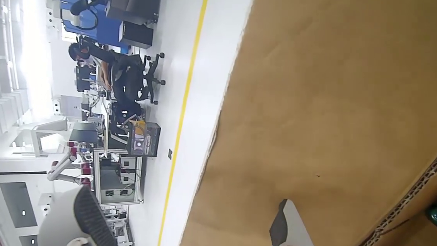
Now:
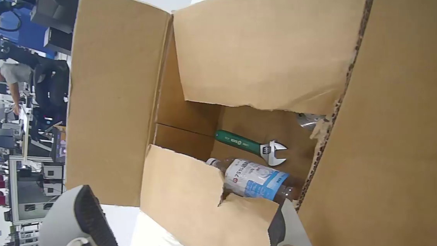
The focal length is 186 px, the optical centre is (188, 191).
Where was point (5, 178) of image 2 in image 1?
[91, 166]
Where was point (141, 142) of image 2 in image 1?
out of view
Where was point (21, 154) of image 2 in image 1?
[103, 147]
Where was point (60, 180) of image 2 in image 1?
[134, 170]
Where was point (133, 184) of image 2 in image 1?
out of view
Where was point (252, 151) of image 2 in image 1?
out of view
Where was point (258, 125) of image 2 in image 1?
out of view
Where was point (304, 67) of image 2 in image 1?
out of view
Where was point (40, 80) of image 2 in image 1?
[117, 76]
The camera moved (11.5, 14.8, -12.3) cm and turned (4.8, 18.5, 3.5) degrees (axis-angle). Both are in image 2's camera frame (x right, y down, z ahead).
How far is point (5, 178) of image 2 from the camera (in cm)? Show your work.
Same point in image 1: (91, 166)
Lens distortion: too large to triangulate
Depth by eye ≈ 283.4 cm
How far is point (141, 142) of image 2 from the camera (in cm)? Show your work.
Same point in image 1: out of view, so can't triangulate
Depth by eye ≈ 30.5 cm
